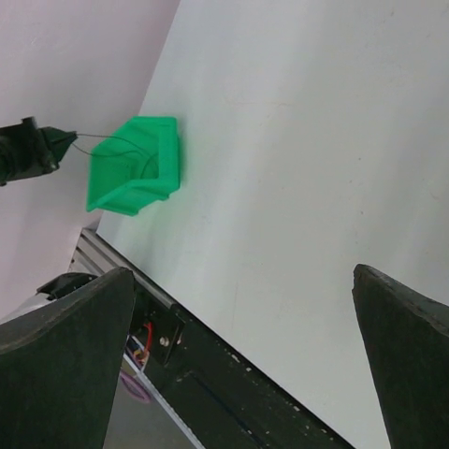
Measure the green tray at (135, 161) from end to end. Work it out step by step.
Real size ≈ 16.4 cm
Edge pixels: (133, 118), (133, 214)
Size in pixels = 214 - 118 = 96 px
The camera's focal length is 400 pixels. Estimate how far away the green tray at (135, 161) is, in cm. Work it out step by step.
Depth = focal length × real size / size in pixels = 400 × 16.4 / 96 = 68.3 cm
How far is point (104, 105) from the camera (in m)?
0.81
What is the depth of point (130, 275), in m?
0.14
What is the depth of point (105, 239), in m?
0.78
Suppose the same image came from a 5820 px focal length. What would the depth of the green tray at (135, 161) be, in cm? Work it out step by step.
Depth = focal length × real size / size in pixels = 5820 × 16.4 / 96 = 994.2 cm
